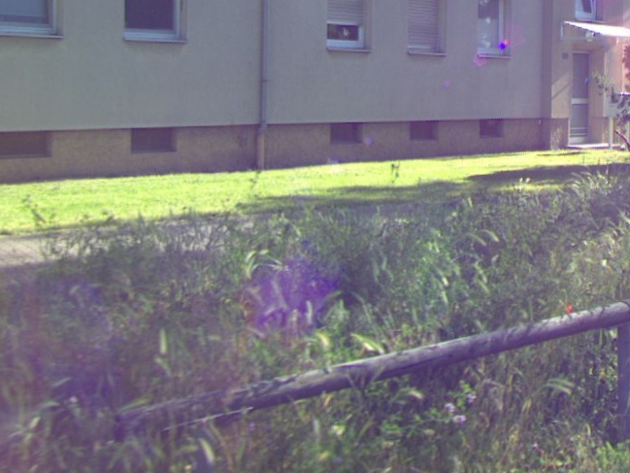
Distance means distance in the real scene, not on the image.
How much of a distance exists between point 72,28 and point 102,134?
1547 millimetres

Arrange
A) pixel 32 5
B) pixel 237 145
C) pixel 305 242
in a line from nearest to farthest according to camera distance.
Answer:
pixel 305 242 < pixel 32 5 < pixel 237 145

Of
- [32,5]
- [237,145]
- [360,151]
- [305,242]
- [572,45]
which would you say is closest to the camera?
[305,242]

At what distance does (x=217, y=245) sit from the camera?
23.8 feet

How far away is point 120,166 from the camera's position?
48.0 ft

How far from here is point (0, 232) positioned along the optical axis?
9.11 metres

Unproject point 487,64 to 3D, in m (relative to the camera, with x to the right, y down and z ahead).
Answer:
(3.59, -3.39, 19.39)

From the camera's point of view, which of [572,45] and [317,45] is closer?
[317,45]

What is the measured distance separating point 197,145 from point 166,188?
137 inches

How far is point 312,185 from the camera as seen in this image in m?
12.6

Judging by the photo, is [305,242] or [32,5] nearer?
[305,242]

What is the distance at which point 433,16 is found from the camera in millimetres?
18513

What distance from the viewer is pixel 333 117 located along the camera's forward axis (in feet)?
55.8

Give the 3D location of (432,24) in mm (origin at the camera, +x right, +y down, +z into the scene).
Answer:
(2336, -3996, 18539)

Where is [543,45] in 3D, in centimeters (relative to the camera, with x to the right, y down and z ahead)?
(501, -400, 2043)

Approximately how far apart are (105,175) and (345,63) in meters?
5.07

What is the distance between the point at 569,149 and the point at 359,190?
7.99 metres

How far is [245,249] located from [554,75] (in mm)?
14878

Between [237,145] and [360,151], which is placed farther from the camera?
[360,151]

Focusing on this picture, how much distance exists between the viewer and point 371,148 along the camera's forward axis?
58.1 feet

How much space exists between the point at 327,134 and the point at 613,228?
10.4 m

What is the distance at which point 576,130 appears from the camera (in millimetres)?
21654

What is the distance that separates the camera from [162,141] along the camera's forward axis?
49.7ft
